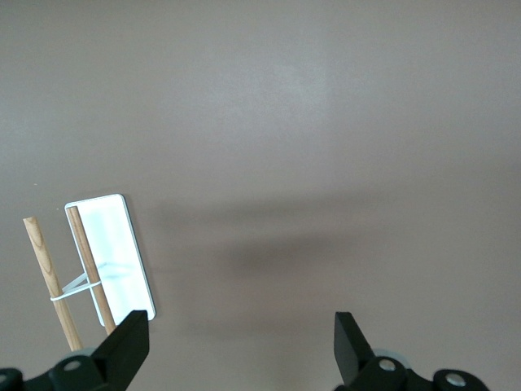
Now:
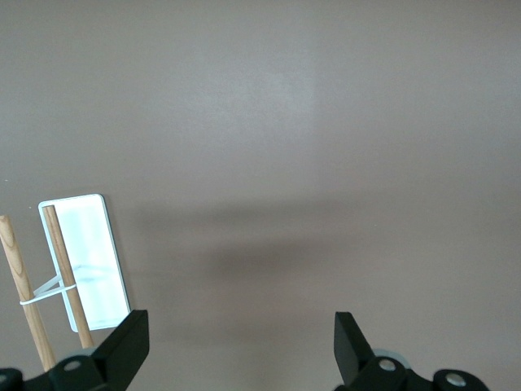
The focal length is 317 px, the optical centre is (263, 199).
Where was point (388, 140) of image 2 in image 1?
[407, 127]
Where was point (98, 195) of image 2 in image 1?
[119, 195]
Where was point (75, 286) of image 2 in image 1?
[100, 283]
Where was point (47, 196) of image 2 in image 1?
[73, 198]
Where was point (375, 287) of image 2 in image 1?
[398, 279]
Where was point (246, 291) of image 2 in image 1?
[265, 285]
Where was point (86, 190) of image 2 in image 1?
[108, 190]
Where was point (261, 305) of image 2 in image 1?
[281, 299]
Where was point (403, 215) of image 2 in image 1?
[425, 205]
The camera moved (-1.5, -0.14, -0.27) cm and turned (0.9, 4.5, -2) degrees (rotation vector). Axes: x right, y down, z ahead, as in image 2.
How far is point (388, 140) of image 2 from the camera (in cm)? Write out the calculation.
Same point in image 1: (407, 127)
Lens distortion: small
With the camera's turn undone = (407, 127) rotated by (-0.9, -4.5, 2) degrees = (380, 139)
Shift in x = 380 - 388 = -8 px, too small to triangulate
Depth ≈ 51.9 cm
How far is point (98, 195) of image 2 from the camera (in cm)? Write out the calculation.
Same point in image 1: (119, 195)
Lens distortion: small
With the camera's turn undone = (119, 195) rotated by (-0.9, -4.5, 2) degrees = (88, 194)
Shift in x = 88 - 98 = -10 px
Pixels from centre = 88 - 263 = -175 px
Depth = (focal length × move right - pixels from centre × move ahead) / shift = (317 × (-1.5) - (-175) × (-0.27)) / (-10) = (-475.5 - 47.25) / (-10) = -522.75 / (-10) = 52.3 cm
